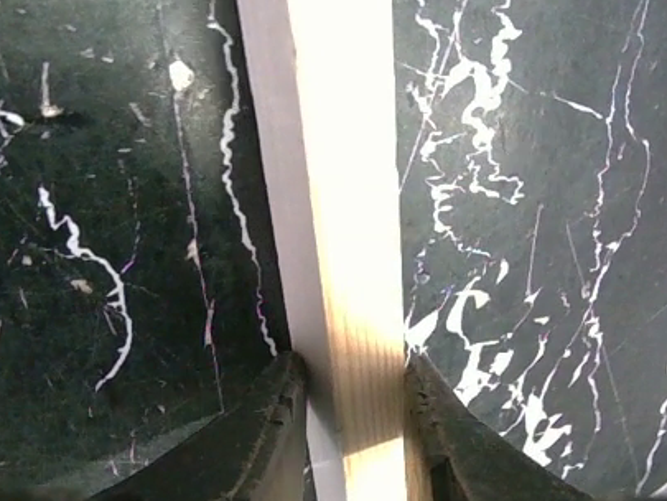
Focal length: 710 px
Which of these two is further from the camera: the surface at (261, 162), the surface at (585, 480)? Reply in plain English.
The farther one is the surface at (585, 480).
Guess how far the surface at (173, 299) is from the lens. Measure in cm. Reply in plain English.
12.8 cm, roughly.
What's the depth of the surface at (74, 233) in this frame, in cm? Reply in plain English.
Roughly 11.3 cm.
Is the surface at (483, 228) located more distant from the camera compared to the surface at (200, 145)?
Yes
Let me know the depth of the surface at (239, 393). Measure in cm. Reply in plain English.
The depth is 14.6 cm.
